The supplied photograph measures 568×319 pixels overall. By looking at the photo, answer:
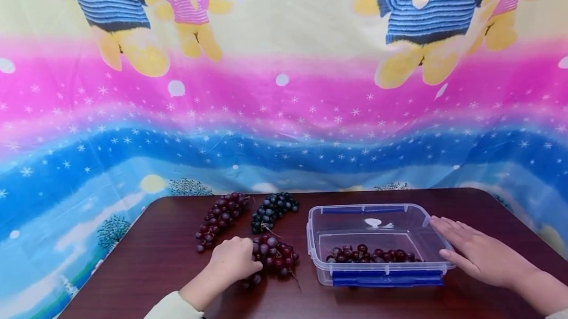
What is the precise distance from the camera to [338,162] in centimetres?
63.9

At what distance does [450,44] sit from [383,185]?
425 mm

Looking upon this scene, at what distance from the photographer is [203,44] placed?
0.501 meters

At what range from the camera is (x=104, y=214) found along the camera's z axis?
59.4 cm

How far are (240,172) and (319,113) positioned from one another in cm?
29.9

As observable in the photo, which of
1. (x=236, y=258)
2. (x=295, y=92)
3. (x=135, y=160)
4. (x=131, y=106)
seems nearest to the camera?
(x=236, y=258)

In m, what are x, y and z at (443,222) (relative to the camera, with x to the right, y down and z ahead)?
(0.316, 0.139, 0.487)

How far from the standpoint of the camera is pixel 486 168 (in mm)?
690

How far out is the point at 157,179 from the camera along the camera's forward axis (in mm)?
745

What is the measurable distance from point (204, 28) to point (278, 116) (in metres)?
0.239

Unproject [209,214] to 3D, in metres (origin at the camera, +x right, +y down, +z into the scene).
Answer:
(-0.193, 0.158, 0.625)

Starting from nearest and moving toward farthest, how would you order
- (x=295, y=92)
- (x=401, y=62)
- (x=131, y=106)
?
1. (x=401, y=62)
2. (x=295, y=92)
3. (x=131, y=106)

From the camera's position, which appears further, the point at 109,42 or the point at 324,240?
the point at 324,240

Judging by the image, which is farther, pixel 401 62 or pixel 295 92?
pixel 295 92

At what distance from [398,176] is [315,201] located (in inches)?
10.03

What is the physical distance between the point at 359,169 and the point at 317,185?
13.5 cm

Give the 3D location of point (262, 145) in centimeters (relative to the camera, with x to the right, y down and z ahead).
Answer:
(-5.6, -3.9, 63.1)

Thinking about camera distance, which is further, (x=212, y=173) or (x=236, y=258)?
(x=212, y=173)

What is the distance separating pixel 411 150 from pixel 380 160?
0.092 metres

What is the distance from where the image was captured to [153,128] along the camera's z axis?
2.027 ft

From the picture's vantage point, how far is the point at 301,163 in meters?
0.648

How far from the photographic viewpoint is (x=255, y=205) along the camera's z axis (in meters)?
0.714

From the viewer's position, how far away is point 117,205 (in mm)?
638
